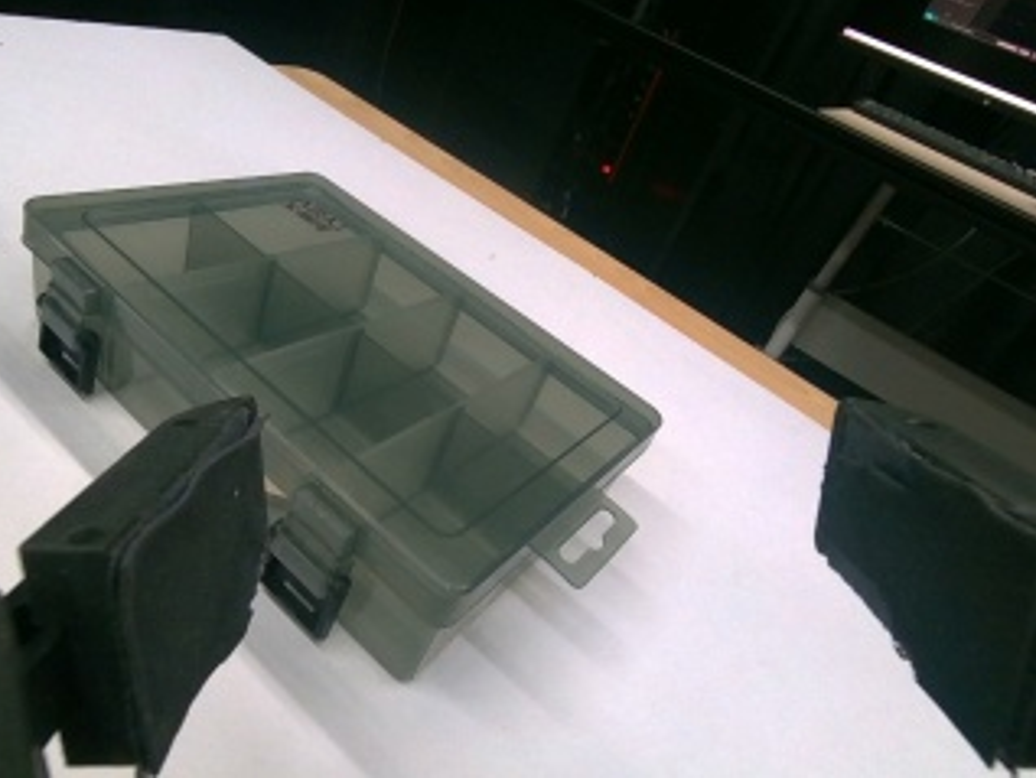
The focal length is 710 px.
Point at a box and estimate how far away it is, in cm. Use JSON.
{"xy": [346, 379], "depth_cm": 26.3}
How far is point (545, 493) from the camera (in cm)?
21.1
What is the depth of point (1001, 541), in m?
0.068
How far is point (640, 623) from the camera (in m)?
0.245
